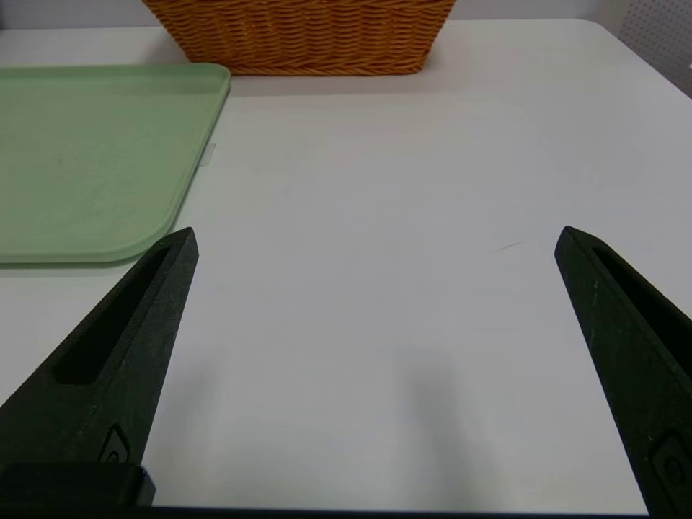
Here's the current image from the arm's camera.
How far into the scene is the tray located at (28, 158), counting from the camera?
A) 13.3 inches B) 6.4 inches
A
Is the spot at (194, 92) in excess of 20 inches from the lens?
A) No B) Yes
A
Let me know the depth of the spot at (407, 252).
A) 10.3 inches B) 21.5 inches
A
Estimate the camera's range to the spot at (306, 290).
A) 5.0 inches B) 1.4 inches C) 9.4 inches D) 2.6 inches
C
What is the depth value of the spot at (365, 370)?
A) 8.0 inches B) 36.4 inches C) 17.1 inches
A
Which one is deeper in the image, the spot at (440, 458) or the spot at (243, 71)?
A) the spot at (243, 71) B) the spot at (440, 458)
A
